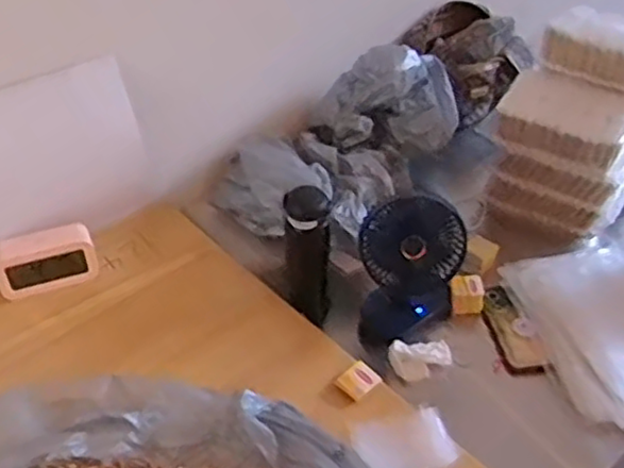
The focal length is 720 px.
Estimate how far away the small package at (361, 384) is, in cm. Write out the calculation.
Endpoints: (342, 393), (371, 368)
True size ≈ 4.8 cm
Size in the image = √((371 - 342)² + (393 - 368)²) = 38 px
Distance from the camera = focal length × true size / size in the image = 720 × 4.8 / 38 = 90.9 cm
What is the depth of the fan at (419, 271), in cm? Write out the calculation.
Endpoints: (405, 195), (405, 339)
True size ≈ 20.6 cm
Size in the image = 339 - 195 = 144 px
Distance from the camera = focal length × true size / size in the image = 720 × 20.6 / 144 = 103.0 cm
